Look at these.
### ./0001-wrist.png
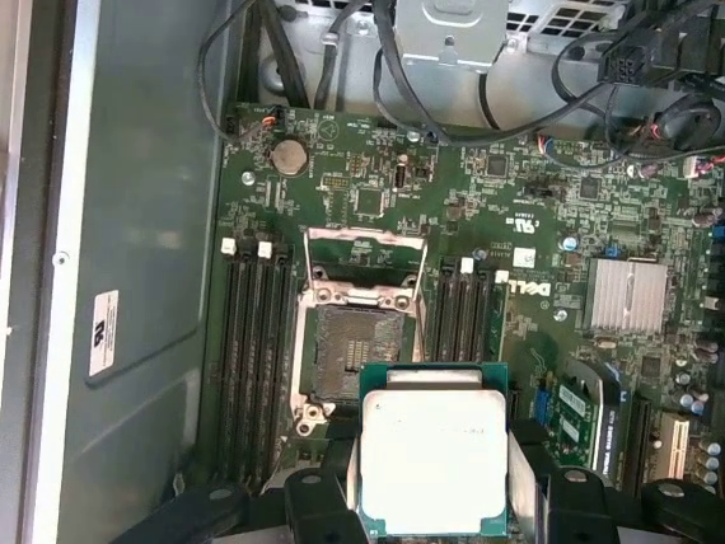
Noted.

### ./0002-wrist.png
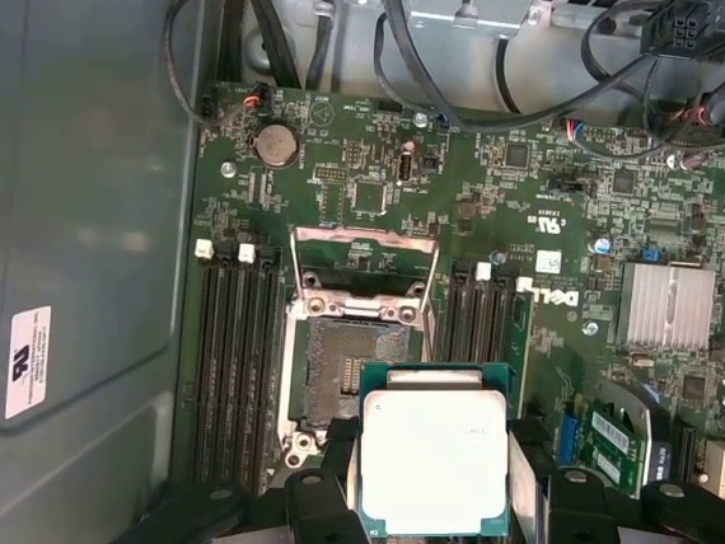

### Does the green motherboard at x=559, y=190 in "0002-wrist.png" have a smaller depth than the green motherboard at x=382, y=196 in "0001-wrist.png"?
yep

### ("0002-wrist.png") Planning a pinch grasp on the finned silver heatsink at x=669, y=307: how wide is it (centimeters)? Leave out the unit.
4.7

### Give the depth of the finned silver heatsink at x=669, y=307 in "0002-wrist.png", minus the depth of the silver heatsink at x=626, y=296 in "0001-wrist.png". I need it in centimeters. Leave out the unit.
-4.2

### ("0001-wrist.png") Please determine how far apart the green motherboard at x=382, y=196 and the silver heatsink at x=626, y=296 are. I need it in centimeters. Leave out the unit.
16.0

